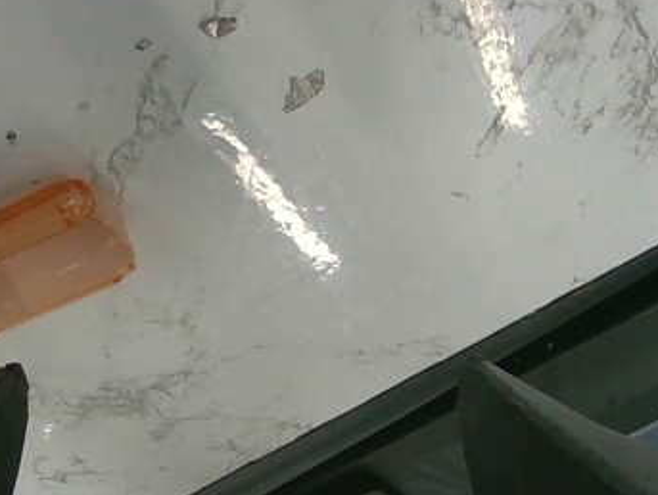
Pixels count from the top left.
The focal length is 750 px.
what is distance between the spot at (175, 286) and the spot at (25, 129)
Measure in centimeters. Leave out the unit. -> 6.1
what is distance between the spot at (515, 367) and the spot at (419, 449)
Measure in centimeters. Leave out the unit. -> 5.4
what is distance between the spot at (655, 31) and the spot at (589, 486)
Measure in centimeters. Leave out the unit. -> 12.6
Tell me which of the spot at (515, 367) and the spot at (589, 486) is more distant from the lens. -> spot at (515, 367)
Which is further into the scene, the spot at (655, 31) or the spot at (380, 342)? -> spot at (380, 342)
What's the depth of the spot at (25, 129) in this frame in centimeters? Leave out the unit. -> 13.8
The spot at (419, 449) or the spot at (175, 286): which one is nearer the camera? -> spot at (175, 286)
